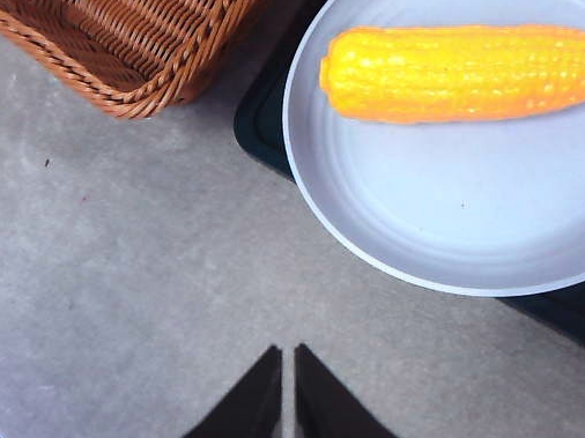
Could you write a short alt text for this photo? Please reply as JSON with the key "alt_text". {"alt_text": "A yellow ear of corn on a pale plate, with a brown woven basket nearby on a grey surface"}
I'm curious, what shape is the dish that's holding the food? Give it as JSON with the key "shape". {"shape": "round"}
How far is the spot at pixel (28,418) from where the picture was taken? Use a full sentence. The estimated depth of the spot at pixel (28,418) from the camera is 31.1 cm.
does the plate near (463,227) sit closer to the lens than the spot at pixel (30,201) does yes
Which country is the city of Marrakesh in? Morocco
Which of these two is further from the camera: the spot at pixel (458,396), the spot at pixel (32,131)? Use a full sentence. For the spot at pixel (458,396) versus the spot at pixel (32,131), the deeper object is the spot at pixel (32,131).
Calculate the distance from the spot at pixel (28,418) to the plate near (463,227). Use a full sentence. As the crow flies, the spot at pixel (28,418) to the plate near (463,227) is 27.6 cm.
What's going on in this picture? Seen from above, a yellow ear of corn lies on a pale plate over something dark, with part of a brown woven basket in the corner and dark gripper tips at the bottom edge.
